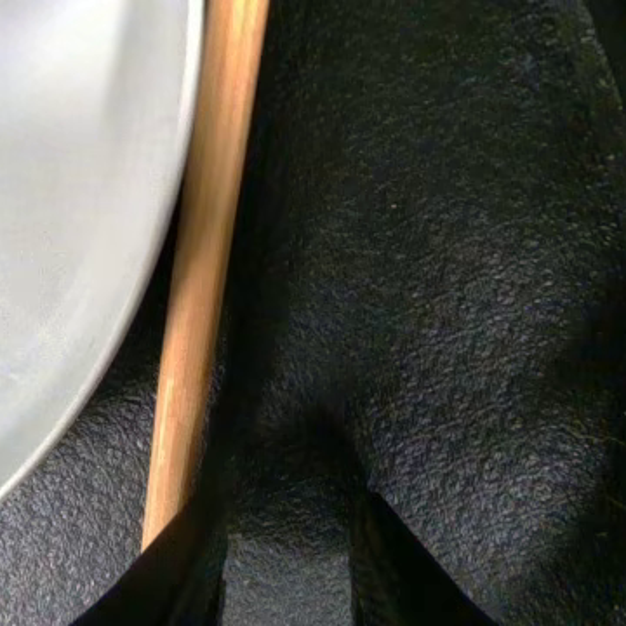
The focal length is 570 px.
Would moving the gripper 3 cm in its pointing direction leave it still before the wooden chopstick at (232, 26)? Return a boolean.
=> false
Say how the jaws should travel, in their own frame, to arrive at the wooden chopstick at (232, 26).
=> 0.7 cm to the left, 7.5 cm up, 1.6 cm forward
